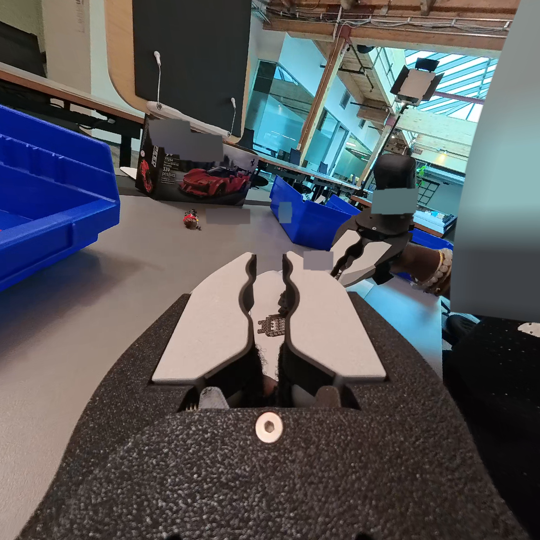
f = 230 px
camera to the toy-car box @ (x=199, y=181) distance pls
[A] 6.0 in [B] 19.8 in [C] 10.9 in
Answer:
B
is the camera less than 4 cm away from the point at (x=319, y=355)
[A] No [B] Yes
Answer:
A
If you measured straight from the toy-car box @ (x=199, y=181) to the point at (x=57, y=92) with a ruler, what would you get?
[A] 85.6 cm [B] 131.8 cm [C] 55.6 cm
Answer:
B
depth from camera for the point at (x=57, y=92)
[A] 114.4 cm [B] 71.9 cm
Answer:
A
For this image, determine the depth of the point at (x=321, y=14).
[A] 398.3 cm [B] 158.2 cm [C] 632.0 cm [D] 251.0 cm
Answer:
A
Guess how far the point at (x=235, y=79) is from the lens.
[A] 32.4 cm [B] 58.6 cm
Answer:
B
